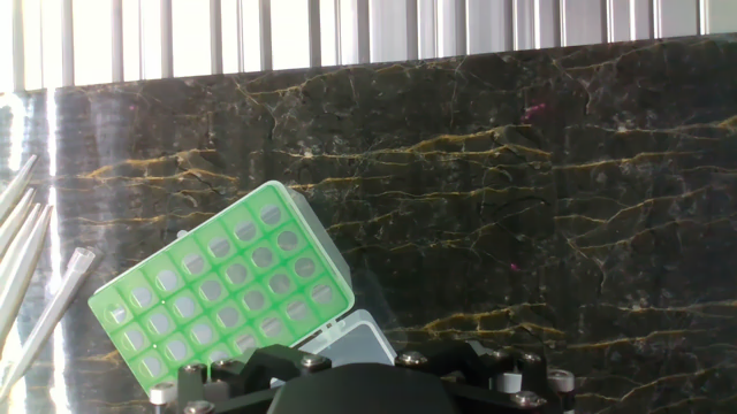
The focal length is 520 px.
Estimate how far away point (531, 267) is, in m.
0.42
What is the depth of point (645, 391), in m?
0.42
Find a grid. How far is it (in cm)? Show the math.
Position in the image: (238, 289)
Opposite edges: (125, 361), (316, 240)
Size in the image = √((316 − 125)² + (361 − 240)²) = 226 px
Actual size ≈ 12.3 cm
Distance = focal length × actual size ÷ size in the image = 520 × 12.3 ÷ 226 = 28.3 cm
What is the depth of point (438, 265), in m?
0.42
